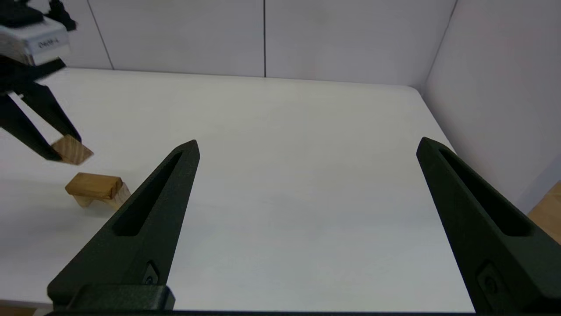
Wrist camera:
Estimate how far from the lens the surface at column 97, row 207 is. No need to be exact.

38 centimeters

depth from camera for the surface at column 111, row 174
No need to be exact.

43 centimeters

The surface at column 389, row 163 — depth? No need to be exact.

47 centimeters

